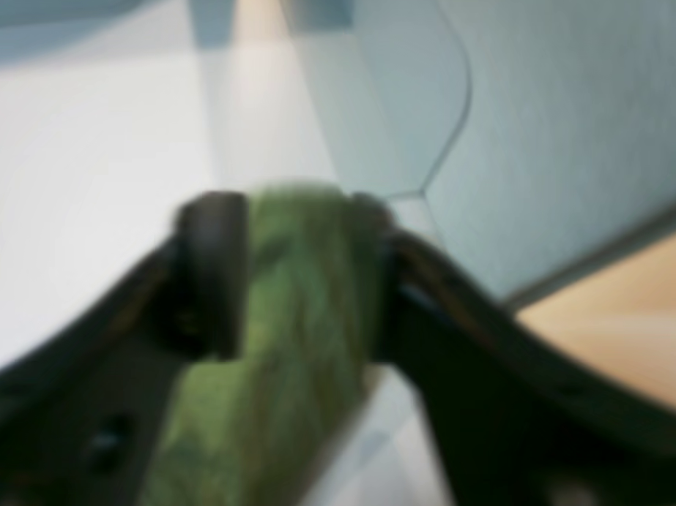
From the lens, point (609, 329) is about 11 in away.
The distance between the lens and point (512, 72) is 8 in.
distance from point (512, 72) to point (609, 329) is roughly 8 in
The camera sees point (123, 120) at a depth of 12 in.
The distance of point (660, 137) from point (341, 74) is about 11 in.
